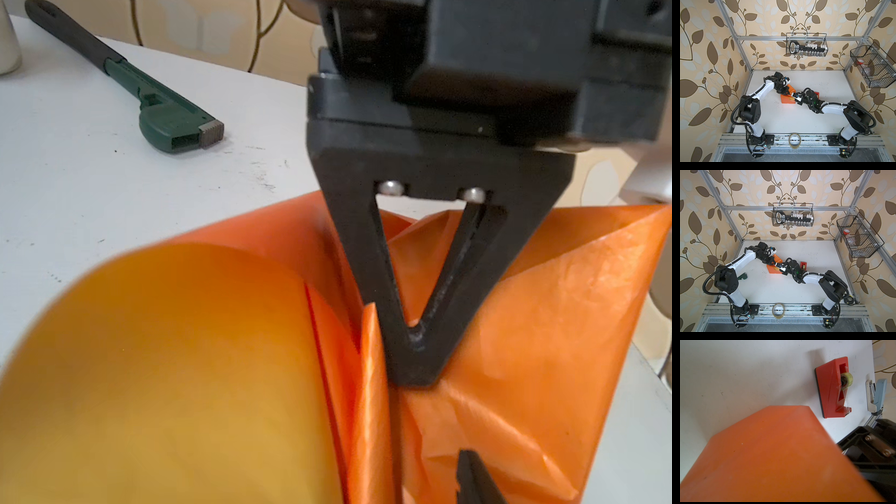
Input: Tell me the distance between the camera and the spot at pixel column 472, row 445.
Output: about 11.3cm
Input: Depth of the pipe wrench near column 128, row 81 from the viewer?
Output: about 38.6cm
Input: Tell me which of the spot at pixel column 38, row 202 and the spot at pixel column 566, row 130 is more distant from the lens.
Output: the spot at pixel column 38, row 202
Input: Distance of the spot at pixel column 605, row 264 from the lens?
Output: about 9.5cm
